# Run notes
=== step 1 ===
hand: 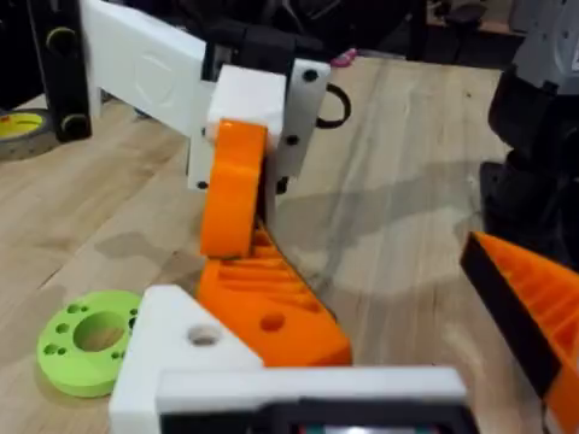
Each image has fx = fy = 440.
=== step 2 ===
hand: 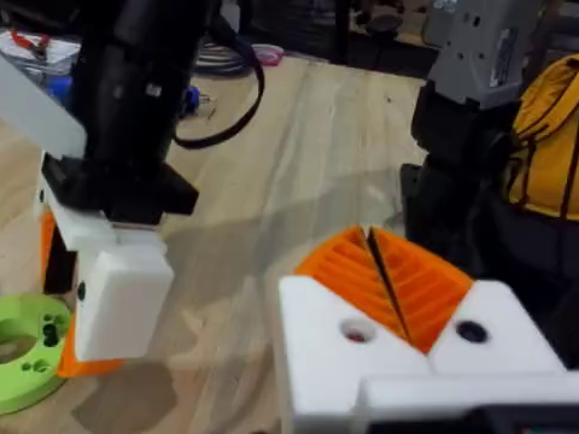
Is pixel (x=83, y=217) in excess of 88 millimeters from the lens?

Yes.

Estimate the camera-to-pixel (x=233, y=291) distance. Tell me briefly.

Looks like 376 millimeters.

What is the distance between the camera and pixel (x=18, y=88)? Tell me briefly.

175 millimeters.

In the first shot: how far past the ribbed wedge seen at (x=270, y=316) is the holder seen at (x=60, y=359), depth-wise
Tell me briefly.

154 millimeters, approximately.

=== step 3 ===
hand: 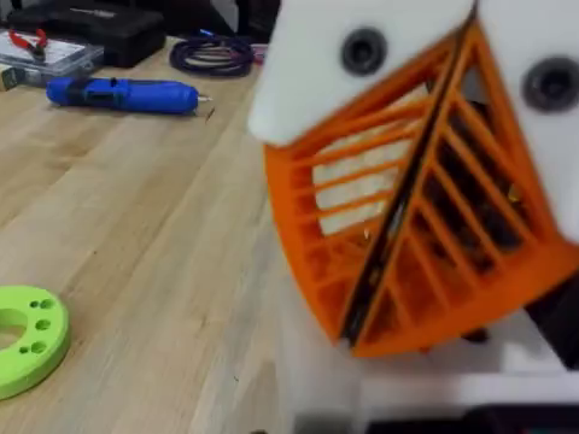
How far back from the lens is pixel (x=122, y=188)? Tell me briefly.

Pixel (x=122, y=188) sits about 471 millimeters away.

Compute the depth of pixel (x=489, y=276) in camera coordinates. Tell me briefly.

Close to 126 millimeters.

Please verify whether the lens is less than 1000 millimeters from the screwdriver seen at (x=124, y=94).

Yes.

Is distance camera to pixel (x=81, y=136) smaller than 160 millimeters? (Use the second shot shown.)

No.

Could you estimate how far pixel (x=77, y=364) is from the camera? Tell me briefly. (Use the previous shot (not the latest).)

It's 220 millimeters away.

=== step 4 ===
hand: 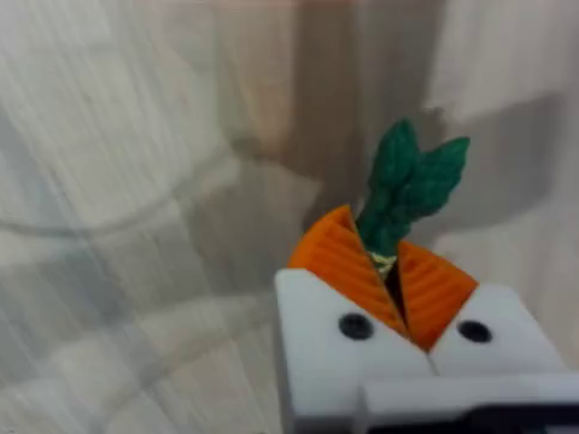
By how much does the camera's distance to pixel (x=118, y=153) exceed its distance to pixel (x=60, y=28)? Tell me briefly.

Roughly 32 millimeters.

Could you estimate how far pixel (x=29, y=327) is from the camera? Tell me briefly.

It's 240 millimeters away.

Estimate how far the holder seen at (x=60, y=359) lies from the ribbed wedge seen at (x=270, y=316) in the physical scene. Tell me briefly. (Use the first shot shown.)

Looks like 229 millimeters.

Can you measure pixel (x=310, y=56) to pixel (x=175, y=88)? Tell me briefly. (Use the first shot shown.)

It comes to 84 millimeters.

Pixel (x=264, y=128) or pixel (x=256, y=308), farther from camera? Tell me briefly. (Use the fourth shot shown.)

Pixel (x=256, y=308).

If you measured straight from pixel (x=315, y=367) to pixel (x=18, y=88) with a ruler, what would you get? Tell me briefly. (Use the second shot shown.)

Looks like 161 millimeters.

